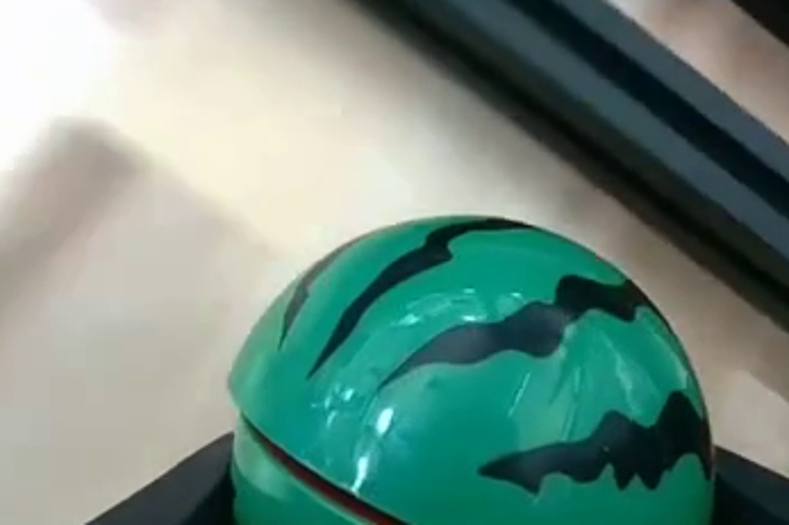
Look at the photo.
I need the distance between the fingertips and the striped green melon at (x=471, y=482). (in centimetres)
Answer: 3.9
